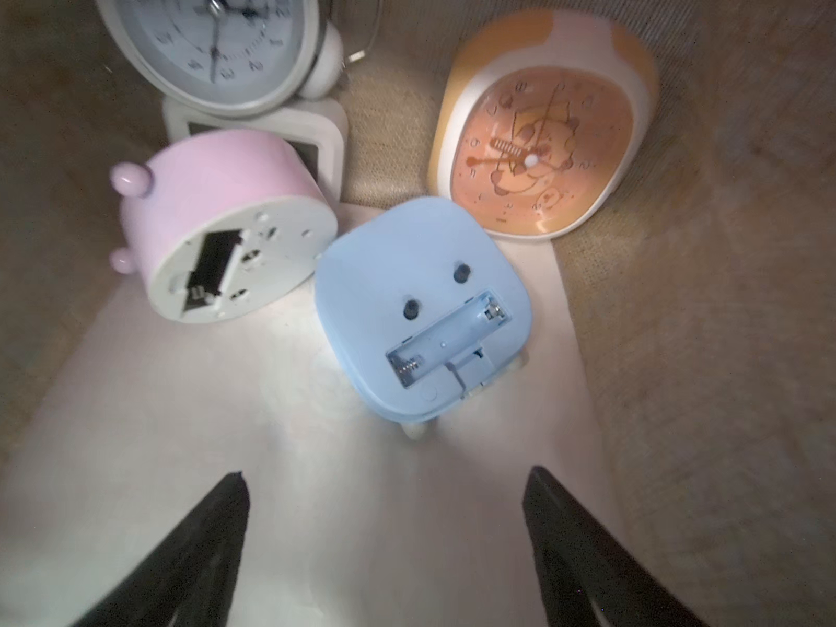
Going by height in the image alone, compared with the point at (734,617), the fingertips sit higher.
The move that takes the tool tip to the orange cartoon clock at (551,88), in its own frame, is 72 mm to the right, 99 mm up and 116 mm forward.
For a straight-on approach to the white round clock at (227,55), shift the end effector 65 mm to the left and 109 mm up.
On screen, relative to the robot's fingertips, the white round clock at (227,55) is higher.
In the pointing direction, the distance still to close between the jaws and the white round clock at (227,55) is 106 mm.
